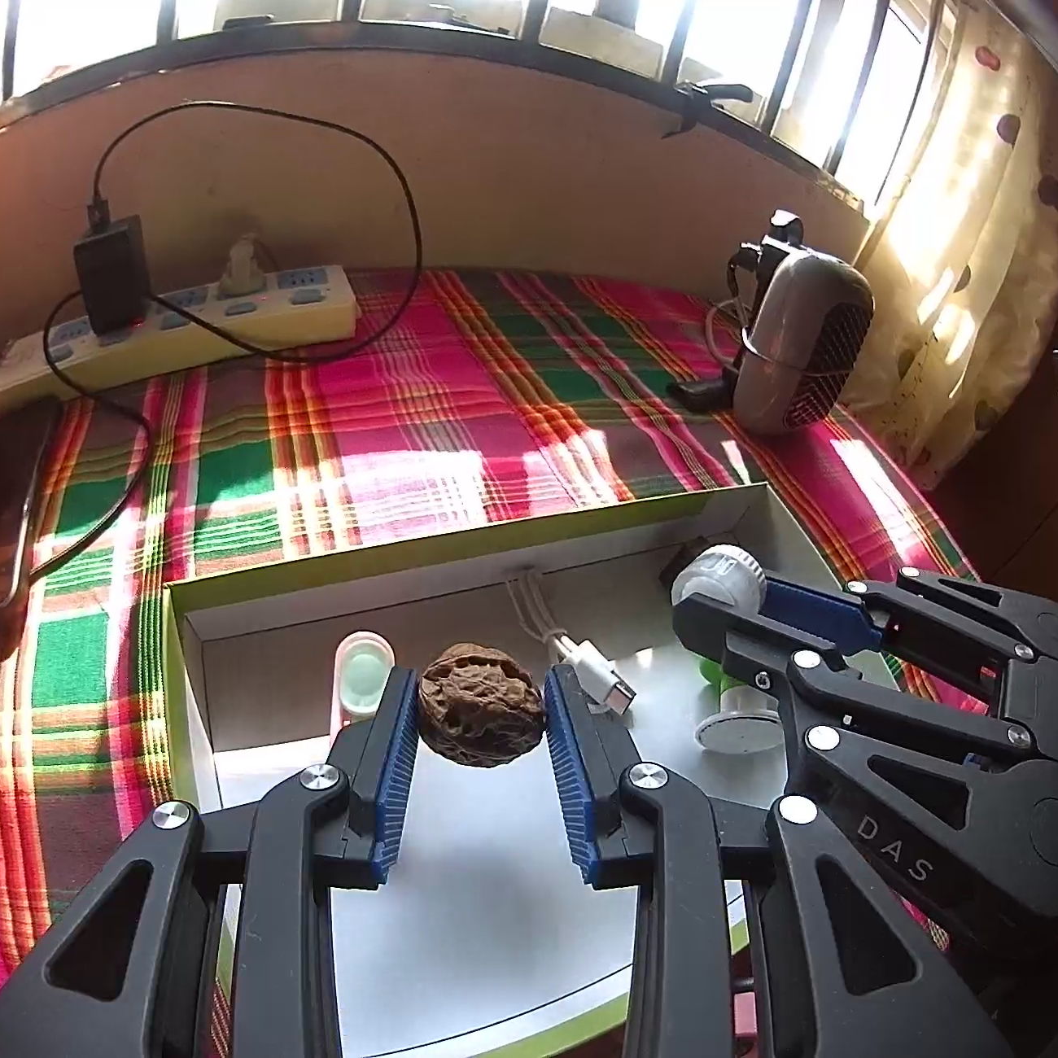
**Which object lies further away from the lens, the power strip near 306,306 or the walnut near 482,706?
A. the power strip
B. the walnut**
A. the power strip

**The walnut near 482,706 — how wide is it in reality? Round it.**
3 cm

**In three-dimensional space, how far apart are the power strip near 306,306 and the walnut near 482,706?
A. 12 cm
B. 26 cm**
B. 26 cm

